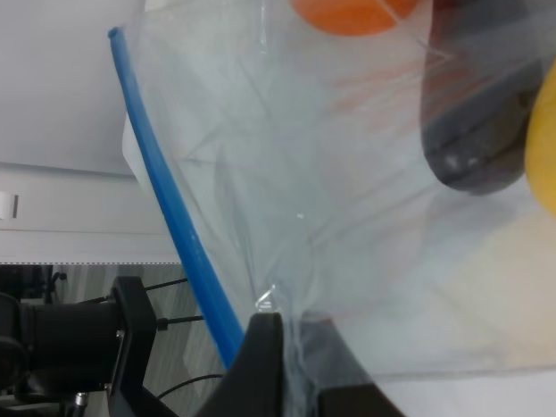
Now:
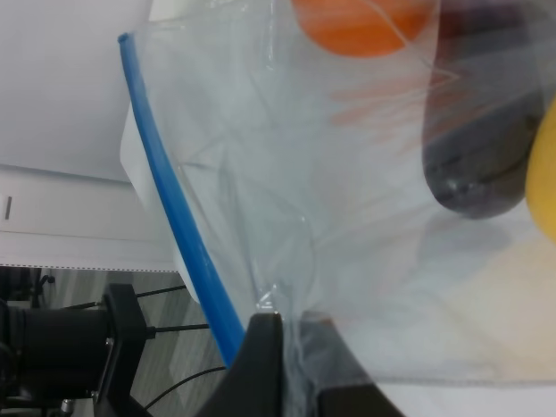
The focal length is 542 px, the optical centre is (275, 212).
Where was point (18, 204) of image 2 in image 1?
[25, 202]
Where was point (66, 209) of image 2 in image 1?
[72, 205]
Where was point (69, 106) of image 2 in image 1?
[68, 101]
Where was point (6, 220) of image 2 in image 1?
[14, 218]
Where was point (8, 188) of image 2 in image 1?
[13, 187]
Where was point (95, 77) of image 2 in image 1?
[93, 70]
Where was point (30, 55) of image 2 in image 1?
[27, 52]
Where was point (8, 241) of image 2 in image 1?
[16, 239]
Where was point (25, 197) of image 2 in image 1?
[30, 195]
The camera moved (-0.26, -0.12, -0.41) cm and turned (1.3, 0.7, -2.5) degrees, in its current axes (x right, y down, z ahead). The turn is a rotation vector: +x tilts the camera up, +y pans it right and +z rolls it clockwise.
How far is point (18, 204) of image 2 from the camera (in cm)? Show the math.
Same point in image 1: (25, 202)
Lens distortion: small
With the camera's turn undone = (25, 202) rotated by (-1.3, -0.7, 2.5) degrees = (17, 203)
Disparity in x = 17 - 18 = -1 px, too small to triangulate
Depth ~ 140.1 cm
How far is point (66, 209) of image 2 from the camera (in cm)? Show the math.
Same point in image 1: (72, 205)
Lens distortion: small
With the camera's turn undone = (72, 205) rotated by (-1.3, -0.7, 2.5) degrees = (65, 208)
Disparity in x = 65 - 66 = -1 px, too small to triangulate
Depth ~ 144.7 cm
